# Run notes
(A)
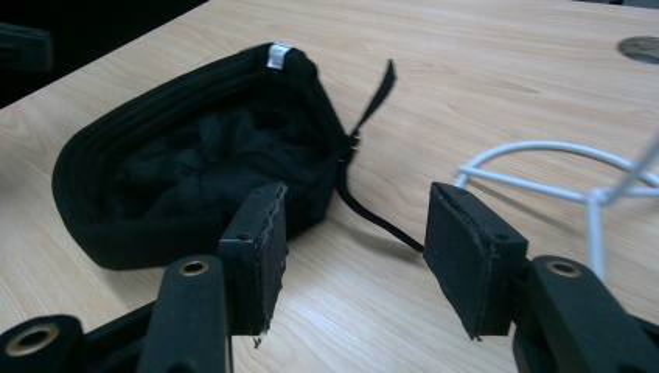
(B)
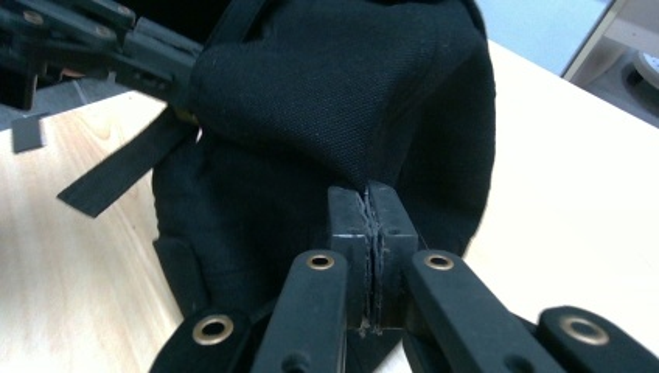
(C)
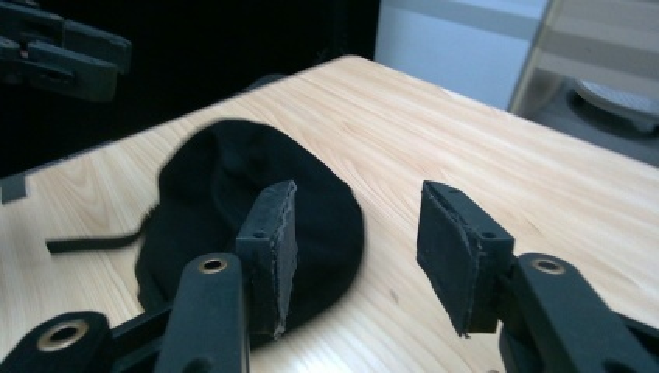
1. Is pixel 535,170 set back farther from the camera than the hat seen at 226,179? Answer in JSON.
{"estimate": true}
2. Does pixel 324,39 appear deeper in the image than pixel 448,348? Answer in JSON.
{"estimate": true}
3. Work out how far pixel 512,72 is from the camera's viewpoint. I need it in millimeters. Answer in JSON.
{"estimate_mm": 1263}
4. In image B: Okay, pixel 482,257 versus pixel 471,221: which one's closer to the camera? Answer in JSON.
{"estimate": "pixel 471,221"}
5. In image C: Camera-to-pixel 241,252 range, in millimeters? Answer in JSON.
{"estimate_mm": 72}
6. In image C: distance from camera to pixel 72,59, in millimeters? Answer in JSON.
{"estimate_mm": 193}
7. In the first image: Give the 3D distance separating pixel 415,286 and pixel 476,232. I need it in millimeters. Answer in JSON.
{"estimate_mm": 119}
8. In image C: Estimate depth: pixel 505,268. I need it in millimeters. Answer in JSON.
{"estimate_mm": 71}
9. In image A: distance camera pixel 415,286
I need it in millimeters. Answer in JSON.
{"estimate_mm": 186}
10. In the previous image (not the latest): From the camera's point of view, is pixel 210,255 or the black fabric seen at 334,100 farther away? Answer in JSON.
{"estimate": "pixel 210,255"}
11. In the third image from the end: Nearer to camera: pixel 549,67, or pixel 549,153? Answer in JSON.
{"estimate": "pixel 549,153"}
